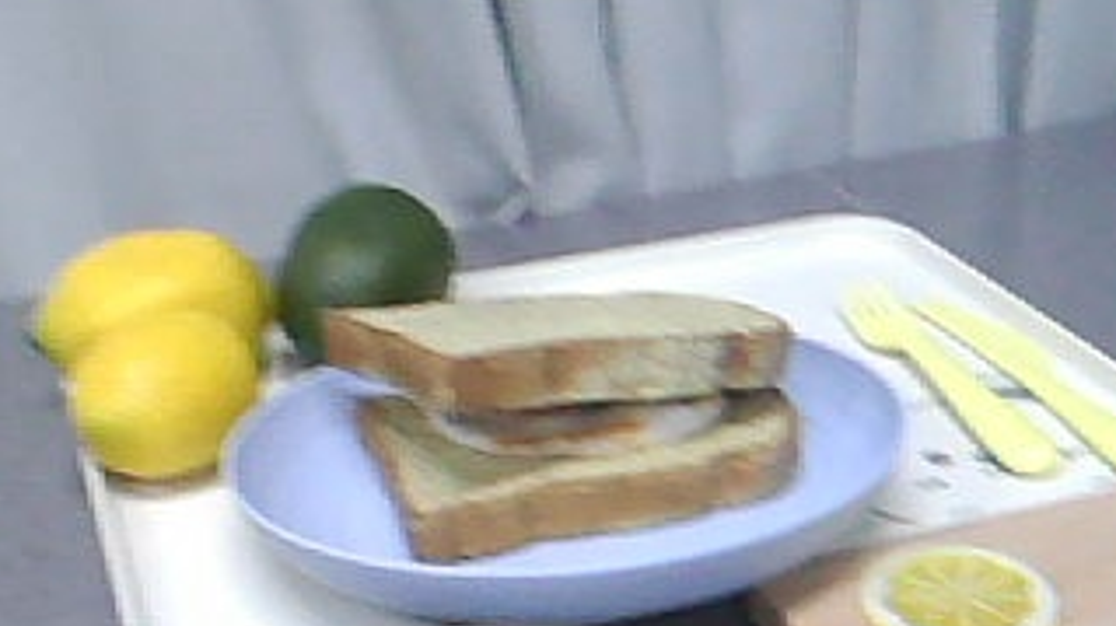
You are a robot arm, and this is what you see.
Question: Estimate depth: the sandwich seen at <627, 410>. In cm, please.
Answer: around 54.8 centimeters

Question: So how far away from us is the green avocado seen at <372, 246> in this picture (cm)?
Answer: around 66.1 centimeters

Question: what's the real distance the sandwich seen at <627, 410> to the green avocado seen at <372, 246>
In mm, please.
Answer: around 166 millimeters

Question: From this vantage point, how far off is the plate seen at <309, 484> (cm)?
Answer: around 58.2 centimeters

